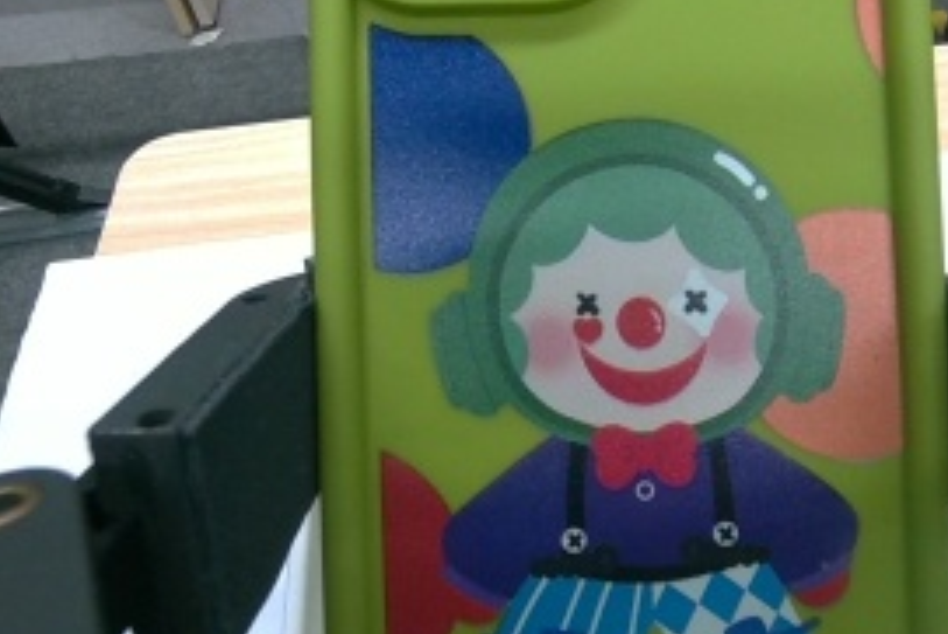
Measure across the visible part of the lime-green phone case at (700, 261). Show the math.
True size ≈ 7.1 cm
Edges: (320, 267), (939, 258)
Apparent size = √((939 - 320)² + (267 - 258)²) = 619 px
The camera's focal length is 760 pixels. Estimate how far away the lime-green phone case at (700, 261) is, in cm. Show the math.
Distance from the camera = focal length · true size / apparent size = 760 · 7.1 / 619 = 8.7 cm
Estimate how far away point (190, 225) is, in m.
0.333
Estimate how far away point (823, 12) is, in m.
0.089
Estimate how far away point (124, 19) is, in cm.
158.1
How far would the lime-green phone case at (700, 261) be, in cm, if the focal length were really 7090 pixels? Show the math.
Distance from the camera = focal length · true size / apparent size = 7090 · 7.1 / 619 = 81.3 cm
